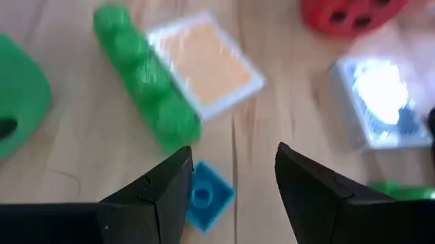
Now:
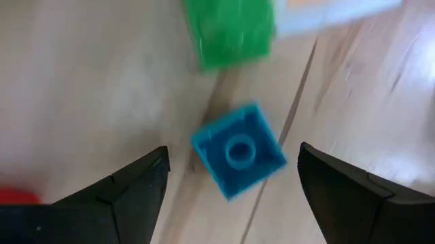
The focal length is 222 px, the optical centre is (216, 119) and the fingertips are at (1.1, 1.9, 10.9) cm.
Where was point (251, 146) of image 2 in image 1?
[209, 189]
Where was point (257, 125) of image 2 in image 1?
[209, 173]
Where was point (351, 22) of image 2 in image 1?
[247, 99]
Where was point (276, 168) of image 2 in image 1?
[228, 198]
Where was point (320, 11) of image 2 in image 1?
[222, 98]
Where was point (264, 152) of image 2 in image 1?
[221, 191]
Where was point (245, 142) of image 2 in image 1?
[204, 187]
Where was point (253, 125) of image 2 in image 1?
[206, 175]
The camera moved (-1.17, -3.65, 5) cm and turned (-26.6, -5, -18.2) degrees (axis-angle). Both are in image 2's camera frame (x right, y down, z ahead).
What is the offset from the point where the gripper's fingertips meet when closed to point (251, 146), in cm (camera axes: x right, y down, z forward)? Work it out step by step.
In image 1: (209, 189)
Lens distortion: small
Without the rotation = (209, 189) rotated by (26.6, 5, 18.2) degrees = (224, 83)
Parallax in y = 83 - 146 = -63 px
Pixels from centre = 83 - 119 = -36 px
Depth = (focal length * move down - pixels from centre * move ahead) / parallax = (222 * (-3.65) - (-36) * 5) / (-63) = (-810.3 - (-180)) / (-63) = -630.3 / (-63) = 10.0 cm
Right of the camera = (x - centre x) * depth / focal length = (251 - 216) * 10.0 / 222 = 1.6 cm
Down from the camera = (y - centre y) * depth / focal length = (146 - 119) * 10.0 / 222 = 1.2 cm
Offset = (right, down, depth) - fingertips = (1.6, 1.2, 10.0) - (1.1, 1.9, 10.9) = (0.5, -0.7, -0.9) cm
If I closed now, would that point be between the fingertips? yes
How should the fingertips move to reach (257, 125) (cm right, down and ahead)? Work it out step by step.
In image 1: (209, 173)
Lens distortion: small
Without the rotation = (209, 173) rotated by (26.6, 5, 18.2) degrees = (228, 68)
Parallax in y = 68 - 125 = -57 px
Pixels from centre = 68 - 119 = -51 px
Depth = (focal length * move down - pixels from centre * move ahead) / parallax = (222 * (-3.65) - (-51) * 5) / (-57) = (-810.3 - (-255)) / (-57) = -555.3 / (-57) = 9.7 cm
Right of the camera = (x - centre x) * depth / focal length = (257 - 216) * 9.7 / 222 = 1.8 cm
Down from the camera = (y - centre y) * depth / focal length = (125 - 119) * 9.7 / 222 = 0.3 cm
Offset = (right, down, depth) - fingertips = (1.8, 0.3, 9.7) - (1.1, 1.9, 10.9) = (0.7, -1.6, -1.2) cm
If I closed now, would that point be between the fingertips? no
